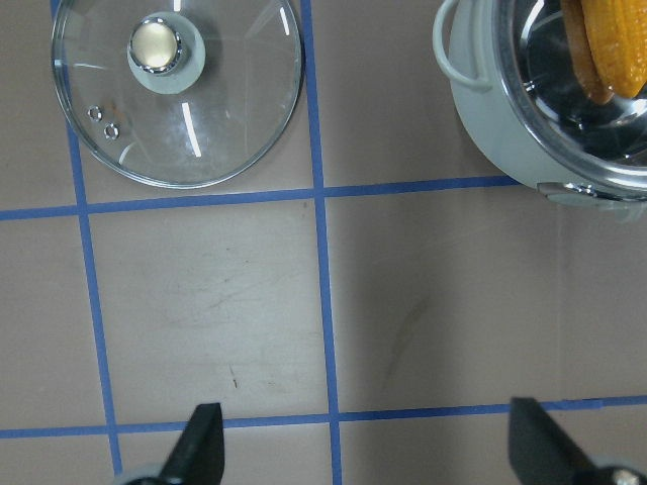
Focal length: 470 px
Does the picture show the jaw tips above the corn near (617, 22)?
no

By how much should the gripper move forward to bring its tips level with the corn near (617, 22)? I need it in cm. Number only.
21.6

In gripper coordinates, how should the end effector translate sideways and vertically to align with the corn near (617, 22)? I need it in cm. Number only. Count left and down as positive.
(-21.0, -20.5)

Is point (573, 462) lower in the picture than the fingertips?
yes

